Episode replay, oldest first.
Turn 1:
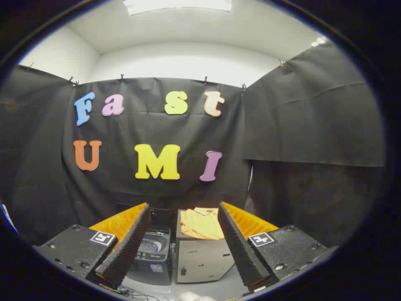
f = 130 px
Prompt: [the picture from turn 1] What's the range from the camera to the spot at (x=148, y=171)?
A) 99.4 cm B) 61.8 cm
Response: A

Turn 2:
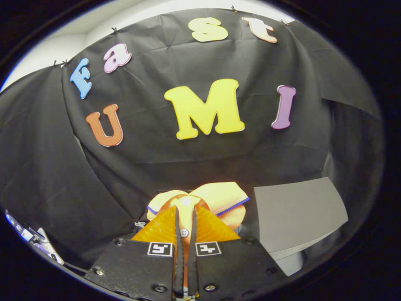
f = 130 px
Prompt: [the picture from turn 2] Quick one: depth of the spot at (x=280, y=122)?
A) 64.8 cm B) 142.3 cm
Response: A

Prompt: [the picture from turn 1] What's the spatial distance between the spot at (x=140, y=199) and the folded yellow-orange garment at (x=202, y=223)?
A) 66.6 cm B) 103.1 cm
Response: A

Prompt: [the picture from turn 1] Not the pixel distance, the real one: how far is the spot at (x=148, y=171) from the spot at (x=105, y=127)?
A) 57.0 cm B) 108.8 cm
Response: A

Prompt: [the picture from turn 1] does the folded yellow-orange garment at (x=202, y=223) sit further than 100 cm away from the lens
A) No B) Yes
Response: A

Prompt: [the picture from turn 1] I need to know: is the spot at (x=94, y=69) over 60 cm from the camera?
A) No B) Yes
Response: B

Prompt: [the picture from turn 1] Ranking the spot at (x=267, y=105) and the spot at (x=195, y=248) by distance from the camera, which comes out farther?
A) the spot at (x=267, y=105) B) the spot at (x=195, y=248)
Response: A

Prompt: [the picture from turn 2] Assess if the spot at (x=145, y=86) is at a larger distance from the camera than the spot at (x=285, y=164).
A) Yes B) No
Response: B

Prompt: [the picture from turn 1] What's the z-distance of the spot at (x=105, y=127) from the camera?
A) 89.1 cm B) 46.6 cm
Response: A

